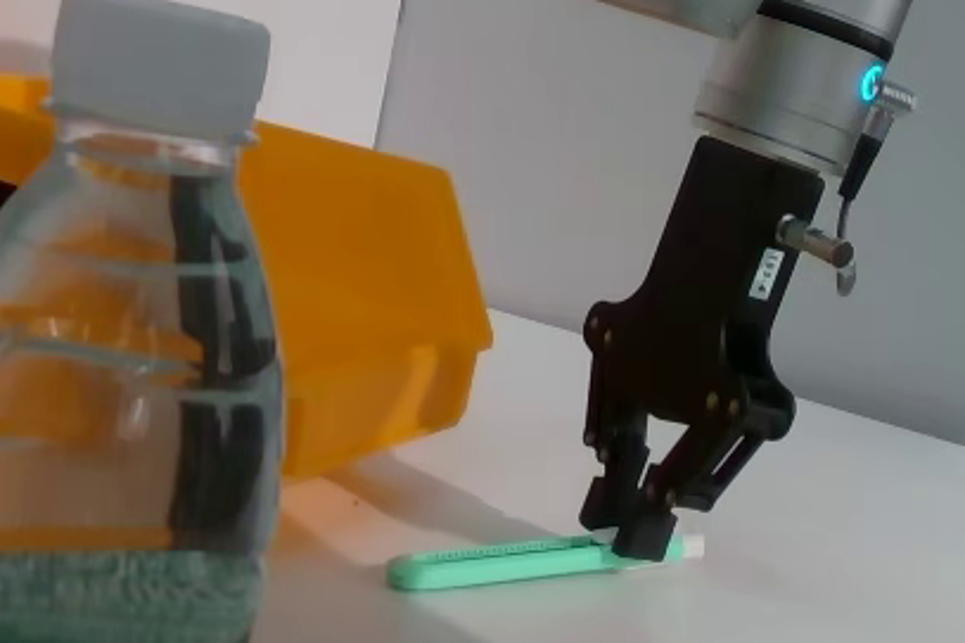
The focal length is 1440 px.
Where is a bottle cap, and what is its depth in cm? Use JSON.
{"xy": [138, 62], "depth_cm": 21.3}
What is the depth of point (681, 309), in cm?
48.4
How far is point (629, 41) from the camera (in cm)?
87.7
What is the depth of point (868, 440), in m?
0.773
